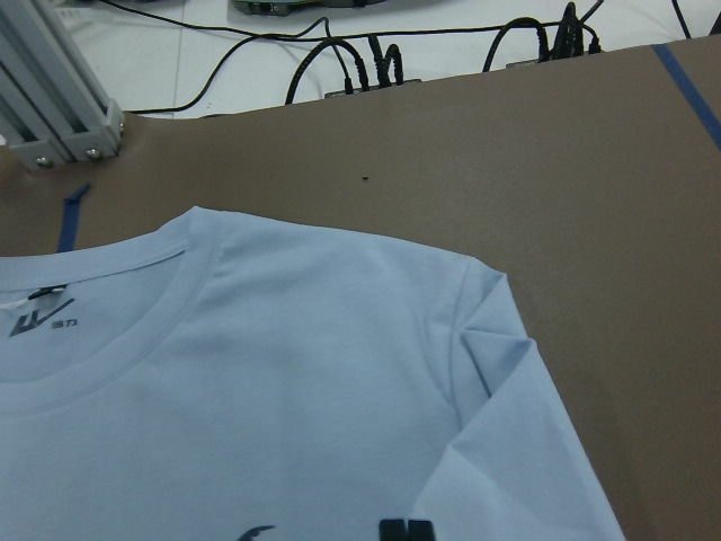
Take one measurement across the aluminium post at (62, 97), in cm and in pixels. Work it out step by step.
Actual span ≈ 8.7 cm
Edges: (62, 24), (62, 163)
Span in pixels = 163 - 24 = 139 px
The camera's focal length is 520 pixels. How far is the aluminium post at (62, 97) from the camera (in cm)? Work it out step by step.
Distance from the camera = focal length · actual span / span in pixels = 520 · 8.7 / 139 = 32.5 cm
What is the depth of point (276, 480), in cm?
23.3
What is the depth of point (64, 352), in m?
0.277
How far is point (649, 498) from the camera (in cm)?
21.6
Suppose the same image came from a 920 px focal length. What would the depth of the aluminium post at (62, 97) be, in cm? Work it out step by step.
Distance from the camera = focal length · actual span / span in pixels = 920 · 8.7 / 139 = 57.6 cm
